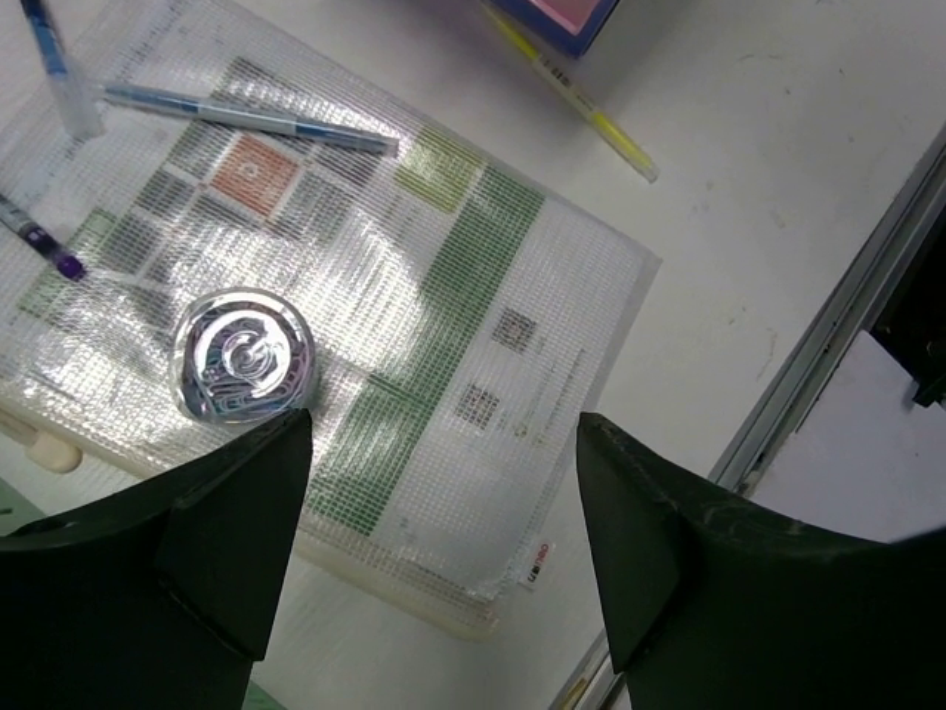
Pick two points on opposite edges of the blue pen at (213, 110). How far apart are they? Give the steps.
Physical size ≈ 15.3 cm
Opposite edges: (99, 89), (398, 146)
Size in pixels = √((398 − 99)² + (146 − 89)²) = 304 px
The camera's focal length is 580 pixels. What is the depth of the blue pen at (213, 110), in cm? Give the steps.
Depth = focal length × physical size ÷ size in pixels = 580 × 15.3 ÷ 304 = 29.2 cm
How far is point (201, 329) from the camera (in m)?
0.241
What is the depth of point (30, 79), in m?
0.284
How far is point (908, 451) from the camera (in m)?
0.357
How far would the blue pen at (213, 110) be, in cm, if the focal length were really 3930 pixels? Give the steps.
Depth = focal length × physical size ÷ size in pixels = 3930 × 15.3 ÷ 304 = 197.8 cm
